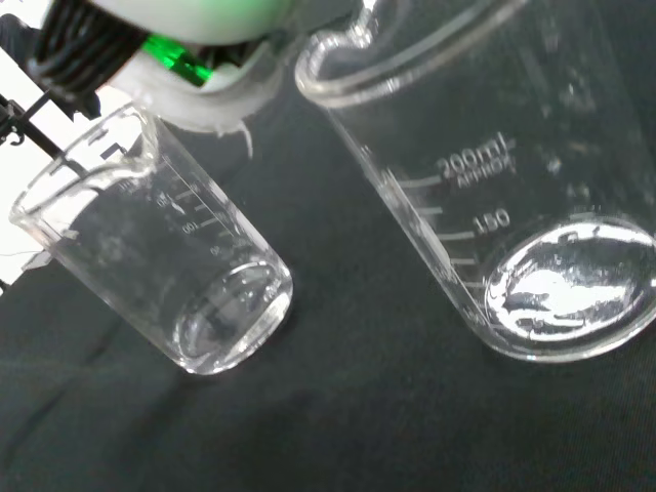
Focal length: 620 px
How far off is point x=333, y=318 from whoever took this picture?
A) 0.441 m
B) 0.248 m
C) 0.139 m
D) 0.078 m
B

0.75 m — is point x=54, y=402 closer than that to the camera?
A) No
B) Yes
B

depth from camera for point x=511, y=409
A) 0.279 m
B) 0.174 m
B

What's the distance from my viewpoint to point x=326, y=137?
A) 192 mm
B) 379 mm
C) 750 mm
B

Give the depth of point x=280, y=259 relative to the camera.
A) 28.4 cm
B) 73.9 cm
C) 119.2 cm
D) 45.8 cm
A

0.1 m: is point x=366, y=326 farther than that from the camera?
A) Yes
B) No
A

